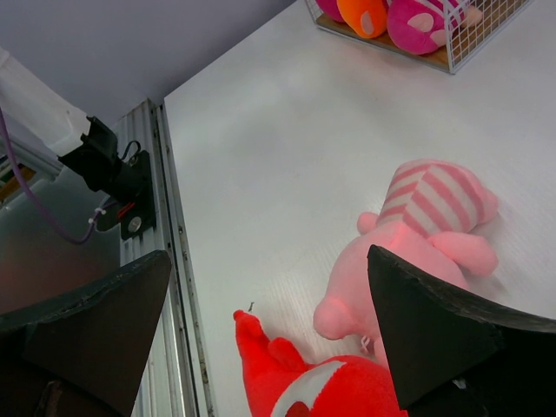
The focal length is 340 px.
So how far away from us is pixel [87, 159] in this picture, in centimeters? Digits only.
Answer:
52.2
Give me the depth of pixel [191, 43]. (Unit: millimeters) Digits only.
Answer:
744
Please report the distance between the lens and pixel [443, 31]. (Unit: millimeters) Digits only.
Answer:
407
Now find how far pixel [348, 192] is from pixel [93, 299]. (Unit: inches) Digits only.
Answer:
14.2
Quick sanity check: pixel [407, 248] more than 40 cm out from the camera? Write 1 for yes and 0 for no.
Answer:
0
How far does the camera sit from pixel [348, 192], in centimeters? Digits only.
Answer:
42.1
